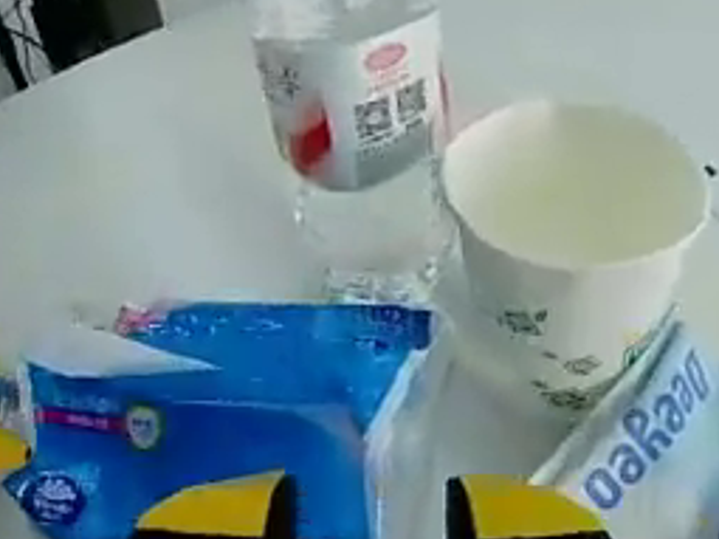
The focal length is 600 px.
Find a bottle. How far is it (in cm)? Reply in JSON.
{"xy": [351, 91], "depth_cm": 18.0}
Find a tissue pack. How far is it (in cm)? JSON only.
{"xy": [210, 413], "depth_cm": 16.0}
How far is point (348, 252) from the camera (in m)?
0.220
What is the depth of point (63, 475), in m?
0.164
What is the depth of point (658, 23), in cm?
43.5
